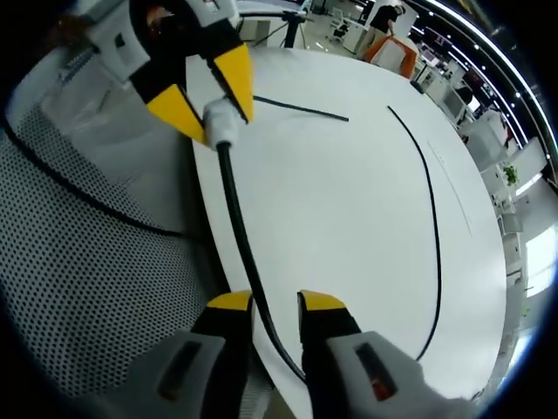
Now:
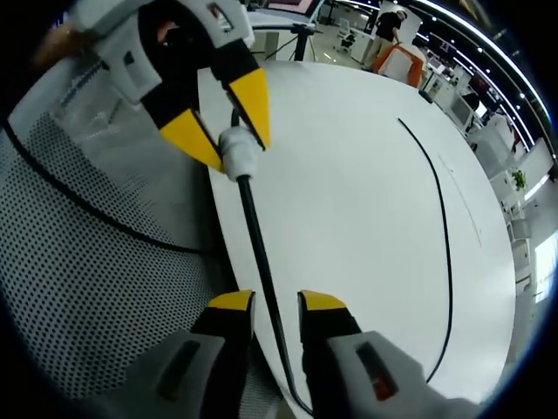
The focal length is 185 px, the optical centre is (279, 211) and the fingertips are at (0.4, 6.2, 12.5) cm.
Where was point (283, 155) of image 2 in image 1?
[271, 139]
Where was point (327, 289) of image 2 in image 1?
[321, 286]
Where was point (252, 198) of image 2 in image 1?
[231, 169]
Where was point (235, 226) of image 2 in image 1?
[221, 212]
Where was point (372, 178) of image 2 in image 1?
[360, 164]
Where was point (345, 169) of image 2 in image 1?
[333, 154]
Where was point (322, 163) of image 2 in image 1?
[309, 147]
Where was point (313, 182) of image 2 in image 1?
[300, 165]
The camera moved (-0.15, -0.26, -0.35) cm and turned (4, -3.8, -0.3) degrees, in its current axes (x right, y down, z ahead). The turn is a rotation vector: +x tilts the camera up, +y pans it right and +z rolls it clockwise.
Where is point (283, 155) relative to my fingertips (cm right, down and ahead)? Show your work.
Same point in image 1: (271, 139)
Lens distortion: small
Corrected for the turn = (271, 139) rotated by (-4, 3.8, 0.3) degrees = (284, 154)
Disparity in x = 284 − 283 = 1 px, too small to triangulate
Depth ≈ 26.1 cm
Right of the camera ≈ 0.6 cm
Down from the camera ≈ -8.2 cm
Offset = (right, down, depth) − fingertips = (0.6, -8.2, 26.1) − (0.4, 6.2, 12.5) = (0.2, -14.4, 13.6) cm
Between the fingers? no
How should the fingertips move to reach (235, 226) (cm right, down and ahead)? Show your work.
Same point in image 1: (221, 212)
Lens distortion: small
Corrected for the turn = (221, 212) rotated by (-4, 3.8, 0.3) degrees = (234, 225)
Disparity in x = 234 − 235 = -1 px, too small to triangulate
Depth ≈ 20.8 cm
Right of the camera ≈ -5.1 cm
Down from the camera ≈ 1.7 cm
Offset = (right, down, depth) − fingertips = (-5.1, 1.7, 20.8) − (0.4, 6.2, 12.5) = (-5.5, -4.5, 8.3) cm
Between the fingers? no
